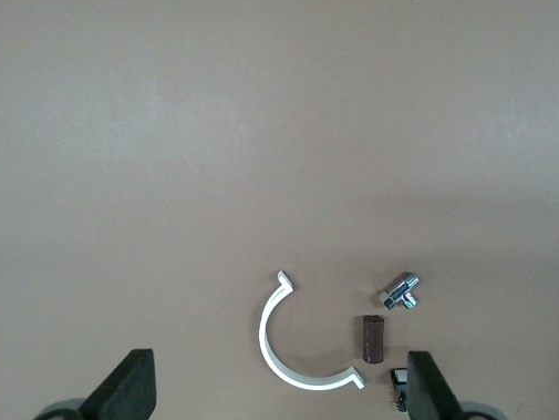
In this image, the depth of point (368, 270) is roughly 60 cm.
Point (530, 96) sits 56 cm from the camera.
Relative to the camera, point (143, 294) sits at a depth of 61 cm.
